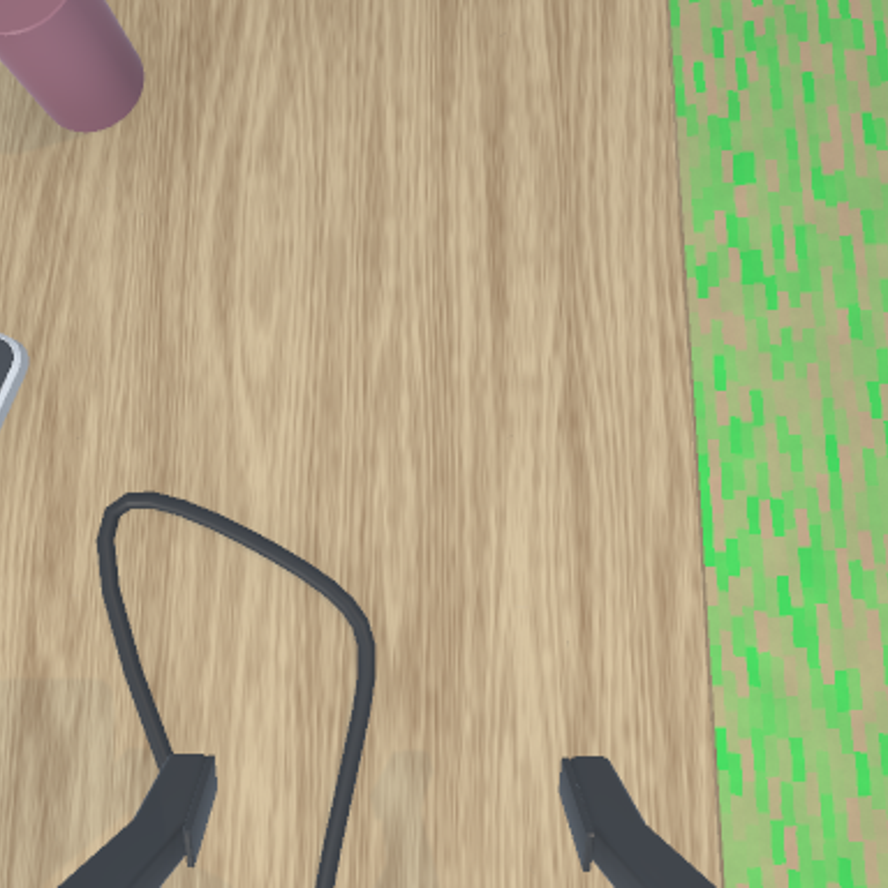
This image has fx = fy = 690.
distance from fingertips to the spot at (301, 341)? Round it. Estimated at 0.15 meters.
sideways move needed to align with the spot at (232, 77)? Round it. 0.06 meters to the left, roughly.
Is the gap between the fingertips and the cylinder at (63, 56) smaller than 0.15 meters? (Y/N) N
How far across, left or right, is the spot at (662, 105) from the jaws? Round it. About 0.10 meters to the right.
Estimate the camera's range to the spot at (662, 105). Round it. Around 0.26 meters.
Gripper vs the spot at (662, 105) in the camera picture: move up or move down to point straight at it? Up, toward the spot at (662, 105).
